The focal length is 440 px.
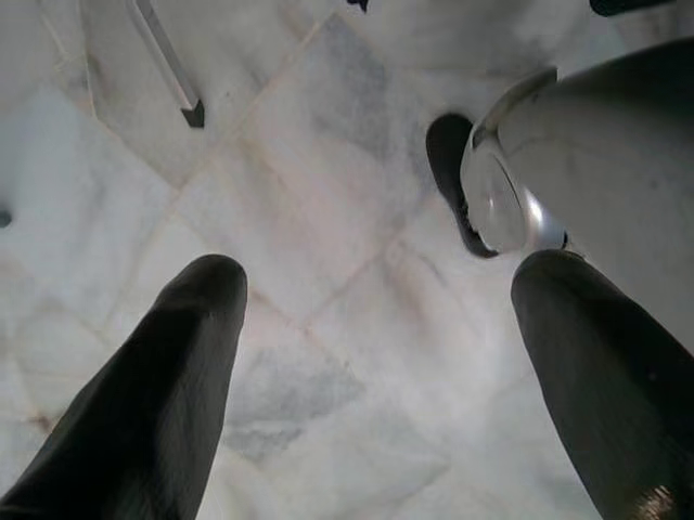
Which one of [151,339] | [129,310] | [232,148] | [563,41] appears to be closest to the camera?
[151,339]

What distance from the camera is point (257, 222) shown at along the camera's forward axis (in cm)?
61.2

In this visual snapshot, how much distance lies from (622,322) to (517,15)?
55.5cm

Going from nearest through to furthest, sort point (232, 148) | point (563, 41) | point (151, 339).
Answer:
1. point (151, 339)
2. point (563, 41)
3. point (232, 148)

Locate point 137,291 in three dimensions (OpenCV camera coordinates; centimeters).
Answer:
(-32.7, 4.6, 66.3)

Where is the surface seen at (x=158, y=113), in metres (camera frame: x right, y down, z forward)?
(-0.261, -0.205, 0.588)

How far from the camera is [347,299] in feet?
2.046

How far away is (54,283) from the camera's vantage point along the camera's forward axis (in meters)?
0.680

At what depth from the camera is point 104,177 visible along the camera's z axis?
2.044 ft

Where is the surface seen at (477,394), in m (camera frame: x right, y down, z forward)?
(0.189, 0.194, 0.630)

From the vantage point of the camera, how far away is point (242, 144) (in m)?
0.587

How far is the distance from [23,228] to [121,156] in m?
0.215

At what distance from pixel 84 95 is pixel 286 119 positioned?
0.960ft

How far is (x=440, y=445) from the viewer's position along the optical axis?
2.144ft

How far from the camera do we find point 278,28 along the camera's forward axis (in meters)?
0.545

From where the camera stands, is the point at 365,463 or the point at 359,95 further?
the point at 365,463

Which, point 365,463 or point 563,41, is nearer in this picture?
point 563,41

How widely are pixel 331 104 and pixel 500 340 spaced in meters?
0.399

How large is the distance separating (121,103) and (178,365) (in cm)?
64.6

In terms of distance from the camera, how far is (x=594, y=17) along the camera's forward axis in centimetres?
49.9

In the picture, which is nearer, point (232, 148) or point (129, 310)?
point (232, 148)

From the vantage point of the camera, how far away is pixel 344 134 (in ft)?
1.868

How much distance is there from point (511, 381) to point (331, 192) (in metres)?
0.373
